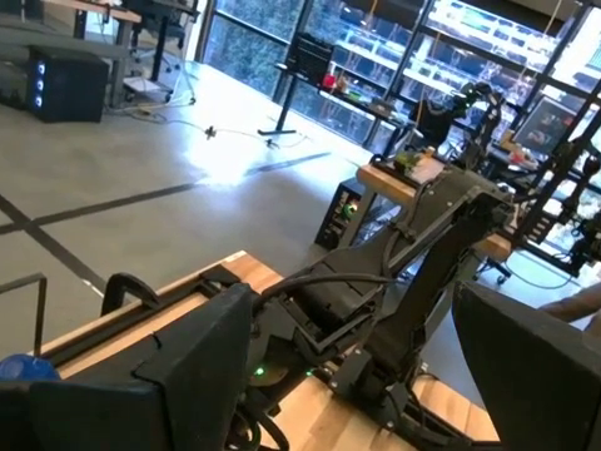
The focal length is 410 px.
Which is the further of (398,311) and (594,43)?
(594,43)

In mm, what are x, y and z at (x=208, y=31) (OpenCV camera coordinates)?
(-1137, -2402, 5082)

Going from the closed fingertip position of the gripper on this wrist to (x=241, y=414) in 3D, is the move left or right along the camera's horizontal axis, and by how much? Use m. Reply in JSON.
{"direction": "left", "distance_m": 0.068}

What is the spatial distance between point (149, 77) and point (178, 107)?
0.392 meters

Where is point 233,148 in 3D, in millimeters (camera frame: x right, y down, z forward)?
(-615, -711, 3787)

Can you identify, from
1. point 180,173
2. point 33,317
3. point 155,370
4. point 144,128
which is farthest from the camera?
point 144,128

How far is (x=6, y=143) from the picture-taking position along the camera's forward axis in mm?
2522

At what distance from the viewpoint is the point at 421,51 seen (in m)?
4.270

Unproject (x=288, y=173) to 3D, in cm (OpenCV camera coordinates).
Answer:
(-10.5, -47.8, 376.5)

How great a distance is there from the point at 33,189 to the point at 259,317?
94.66 inches

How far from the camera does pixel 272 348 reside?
333mm

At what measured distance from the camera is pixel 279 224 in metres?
2.894

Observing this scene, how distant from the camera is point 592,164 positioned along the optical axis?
224.1 cm

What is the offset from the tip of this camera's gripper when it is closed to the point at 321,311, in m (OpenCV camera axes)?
(0.005, 0.057, 0.254)

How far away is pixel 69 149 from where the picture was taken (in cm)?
273.1

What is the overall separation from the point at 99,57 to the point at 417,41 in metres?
3.064

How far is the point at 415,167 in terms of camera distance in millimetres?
2105

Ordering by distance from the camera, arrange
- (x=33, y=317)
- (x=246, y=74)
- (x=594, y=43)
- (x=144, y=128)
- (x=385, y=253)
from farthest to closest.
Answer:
(x=246, y=74) > (x=594, y=43) > (x=144, y=128) > (x=33, y=317) > (x=385, y=253)

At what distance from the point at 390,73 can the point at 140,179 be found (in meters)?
2.952

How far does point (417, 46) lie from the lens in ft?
14.017

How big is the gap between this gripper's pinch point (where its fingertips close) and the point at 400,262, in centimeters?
30.0

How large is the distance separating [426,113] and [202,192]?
2271 mm

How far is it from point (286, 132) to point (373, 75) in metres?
1.166

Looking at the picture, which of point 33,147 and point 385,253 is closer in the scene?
point 385,253

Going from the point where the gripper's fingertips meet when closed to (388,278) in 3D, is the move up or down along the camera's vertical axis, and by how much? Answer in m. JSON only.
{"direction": "down", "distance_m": 0.030}

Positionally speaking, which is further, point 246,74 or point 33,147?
point 246,74

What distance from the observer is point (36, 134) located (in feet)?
8.963
